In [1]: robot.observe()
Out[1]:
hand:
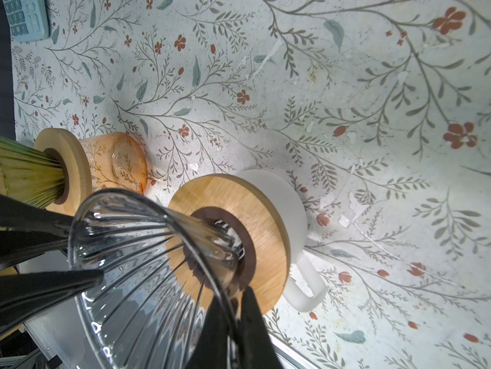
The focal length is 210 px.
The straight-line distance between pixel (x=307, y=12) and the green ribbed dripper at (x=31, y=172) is 28cm.
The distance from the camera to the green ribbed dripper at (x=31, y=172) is 18cm.
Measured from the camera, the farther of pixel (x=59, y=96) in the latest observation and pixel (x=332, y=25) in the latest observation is pixel (x=59, y=96) in the latest observation.
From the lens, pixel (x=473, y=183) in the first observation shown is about 16cm away.
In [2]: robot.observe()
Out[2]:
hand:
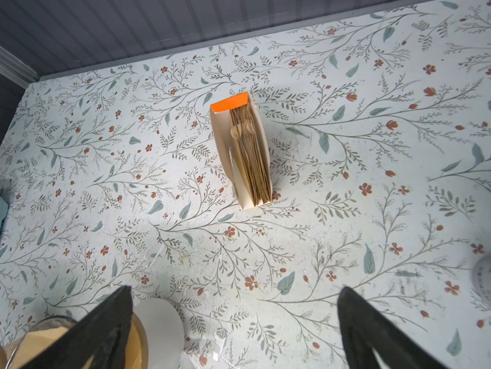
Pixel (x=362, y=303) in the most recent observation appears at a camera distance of 8cm.
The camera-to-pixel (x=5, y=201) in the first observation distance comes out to 10cm.
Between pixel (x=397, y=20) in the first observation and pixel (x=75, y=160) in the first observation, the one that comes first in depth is pixel (x=397, y=20) in the first observation.
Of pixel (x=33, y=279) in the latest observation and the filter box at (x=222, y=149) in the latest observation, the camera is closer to the filter box at (x=222, y=149) in the latest observation.
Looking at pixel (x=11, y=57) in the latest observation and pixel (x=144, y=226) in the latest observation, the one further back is pixel (x=11, y=57) in the latest observation.
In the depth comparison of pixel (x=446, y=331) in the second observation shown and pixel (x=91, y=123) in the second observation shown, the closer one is pixel (x=446, y=331) in the second observation shown.
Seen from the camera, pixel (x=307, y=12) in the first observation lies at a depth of 18cm.
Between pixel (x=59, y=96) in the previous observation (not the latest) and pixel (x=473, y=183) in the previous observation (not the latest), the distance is 57cm.
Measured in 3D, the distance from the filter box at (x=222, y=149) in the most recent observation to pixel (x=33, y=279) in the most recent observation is 46cm.
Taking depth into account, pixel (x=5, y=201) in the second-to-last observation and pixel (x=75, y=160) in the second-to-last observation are 12cm apart.
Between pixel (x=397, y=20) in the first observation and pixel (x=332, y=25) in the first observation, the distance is 5cm.
